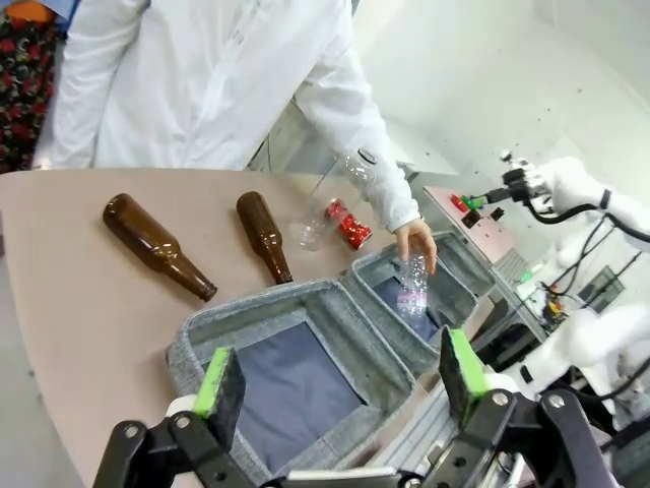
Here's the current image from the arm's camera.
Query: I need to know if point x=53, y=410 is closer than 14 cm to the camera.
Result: no
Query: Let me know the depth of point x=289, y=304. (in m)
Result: 0.551 m
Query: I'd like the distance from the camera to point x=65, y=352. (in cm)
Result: 32.1 cm
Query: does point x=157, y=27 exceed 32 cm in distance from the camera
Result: yes
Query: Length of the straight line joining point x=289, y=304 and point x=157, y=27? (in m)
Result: 0.482 m
